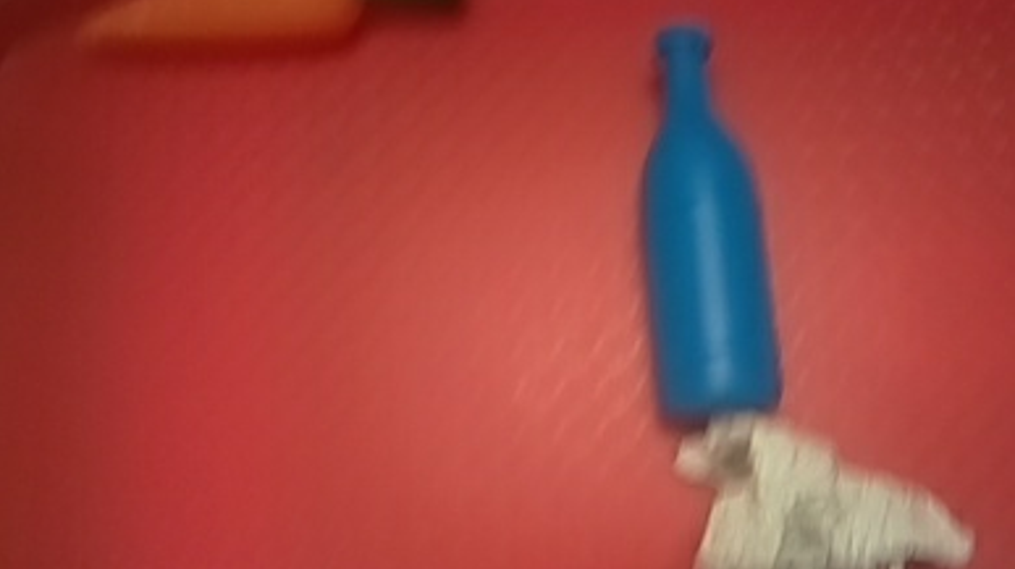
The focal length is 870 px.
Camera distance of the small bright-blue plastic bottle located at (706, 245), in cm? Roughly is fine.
The small bright-blue plastic bottle located at (706, 245) sits about 24 cm away.
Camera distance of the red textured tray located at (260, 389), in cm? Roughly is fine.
The red textured tray located at (260, 389) sits about 26 cm away.
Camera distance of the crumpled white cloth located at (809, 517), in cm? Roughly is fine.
The crumpled white cloth located at (809, 517) sits about 23 cm away.
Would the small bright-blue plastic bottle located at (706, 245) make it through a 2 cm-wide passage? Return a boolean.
False
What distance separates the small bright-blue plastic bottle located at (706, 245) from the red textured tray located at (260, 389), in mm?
About 141 mm, straight-line.
